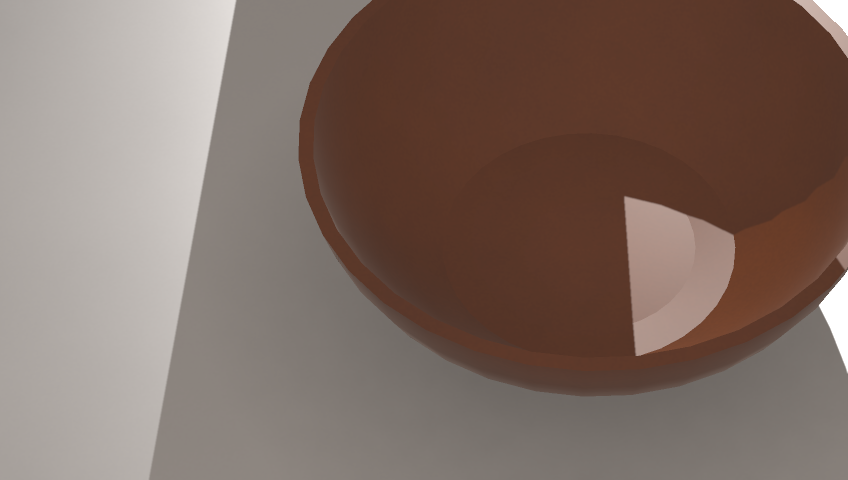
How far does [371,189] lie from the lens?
16.49 inches

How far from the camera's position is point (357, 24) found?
0.417m

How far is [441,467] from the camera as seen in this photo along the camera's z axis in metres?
0.397

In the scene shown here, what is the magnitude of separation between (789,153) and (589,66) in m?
0.051

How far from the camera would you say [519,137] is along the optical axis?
17.44 inches

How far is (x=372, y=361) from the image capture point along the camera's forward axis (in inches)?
16.28

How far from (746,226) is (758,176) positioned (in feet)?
0.038

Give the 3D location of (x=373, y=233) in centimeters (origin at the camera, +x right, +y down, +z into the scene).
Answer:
(-1.0, -0.1, 41.2)

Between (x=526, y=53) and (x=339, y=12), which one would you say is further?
(x=339, y=12)

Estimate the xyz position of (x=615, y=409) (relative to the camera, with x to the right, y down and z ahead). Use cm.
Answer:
(3.9, 3.5, 40.3)

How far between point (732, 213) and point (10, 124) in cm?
16.7

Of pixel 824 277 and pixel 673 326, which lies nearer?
pixel 824 277

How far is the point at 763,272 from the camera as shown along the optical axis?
1.350 ft

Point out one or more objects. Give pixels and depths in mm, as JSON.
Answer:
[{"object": "bowl", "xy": [585, 180], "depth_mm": 436}]

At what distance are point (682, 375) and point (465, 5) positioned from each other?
0.109 metres

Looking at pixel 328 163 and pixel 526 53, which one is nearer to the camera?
pixel 328 163

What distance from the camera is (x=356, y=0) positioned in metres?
0.480

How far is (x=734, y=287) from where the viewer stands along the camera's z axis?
414 millimetres
